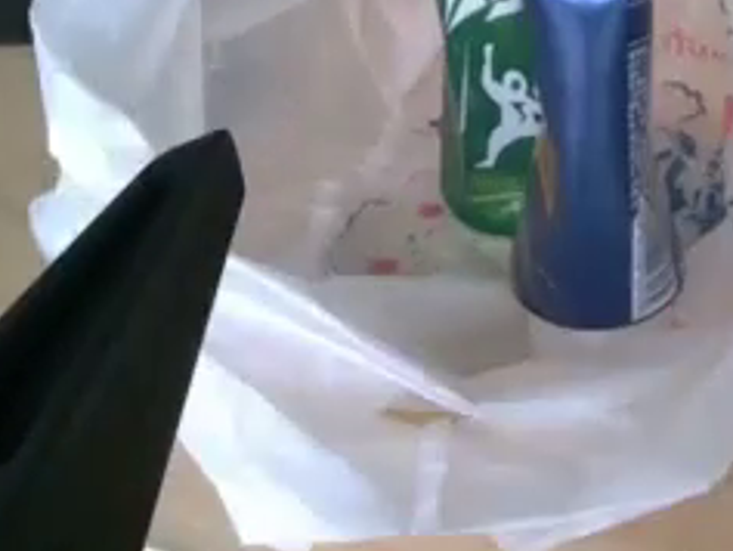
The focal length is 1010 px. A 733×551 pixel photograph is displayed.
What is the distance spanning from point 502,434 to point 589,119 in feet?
0.275

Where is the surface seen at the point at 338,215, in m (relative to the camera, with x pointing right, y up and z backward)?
(-0.010, 0.025, -0.423)

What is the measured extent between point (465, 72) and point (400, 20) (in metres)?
0.107

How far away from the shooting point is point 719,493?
28.3 cm

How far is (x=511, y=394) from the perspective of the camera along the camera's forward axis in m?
0.245

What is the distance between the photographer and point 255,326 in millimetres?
285

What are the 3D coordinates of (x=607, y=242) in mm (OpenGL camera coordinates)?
(69, 9, -286)

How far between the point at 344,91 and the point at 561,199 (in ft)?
0.596

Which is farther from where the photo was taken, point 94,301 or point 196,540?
point 196,540

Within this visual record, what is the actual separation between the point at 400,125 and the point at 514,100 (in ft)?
0.400

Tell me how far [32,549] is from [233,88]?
0.306 metres

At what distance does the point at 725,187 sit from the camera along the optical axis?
35.7 cm

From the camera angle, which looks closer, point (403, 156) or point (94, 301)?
point (94, 301)

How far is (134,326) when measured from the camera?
96 mm

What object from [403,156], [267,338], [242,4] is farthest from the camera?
[403,156]

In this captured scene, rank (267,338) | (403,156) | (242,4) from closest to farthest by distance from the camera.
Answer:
(267,338)
(242,4)
(403,156)

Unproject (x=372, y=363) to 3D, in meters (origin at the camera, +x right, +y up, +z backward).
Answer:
(0.003, -0.022, -0.263)

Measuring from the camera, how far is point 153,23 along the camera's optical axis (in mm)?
329

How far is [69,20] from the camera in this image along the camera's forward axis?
0.310 m

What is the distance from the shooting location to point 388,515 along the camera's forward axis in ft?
0.828

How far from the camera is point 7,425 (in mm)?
89

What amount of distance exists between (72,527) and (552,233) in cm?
22.3

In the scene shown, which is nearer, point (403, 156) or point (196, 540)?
point (196, 540)
